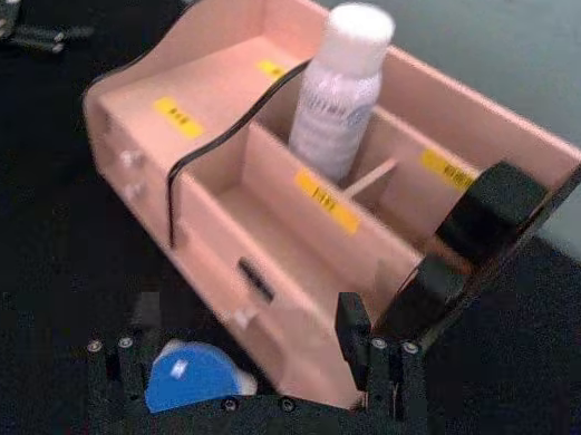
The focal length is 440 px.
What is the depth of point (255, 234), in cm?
30.7
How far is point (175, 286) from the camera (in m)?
0.323
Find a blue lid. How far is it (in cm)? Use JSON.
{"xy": [197, 373], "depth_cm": 23.0}
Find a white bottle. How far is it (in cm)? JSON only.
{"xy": [344, 77], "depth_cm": 23.5}
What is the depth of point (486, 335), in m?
0.311
